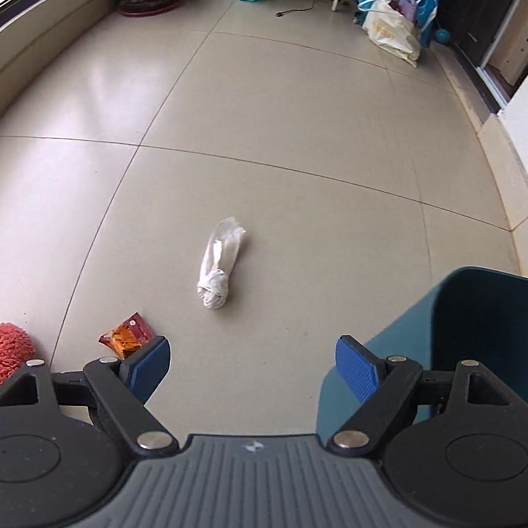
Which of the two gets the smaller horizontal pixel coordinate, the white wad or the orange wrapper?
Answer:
the orange wrapper
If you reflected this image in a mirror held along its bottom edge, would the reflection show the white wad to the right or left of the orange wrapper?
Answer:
right
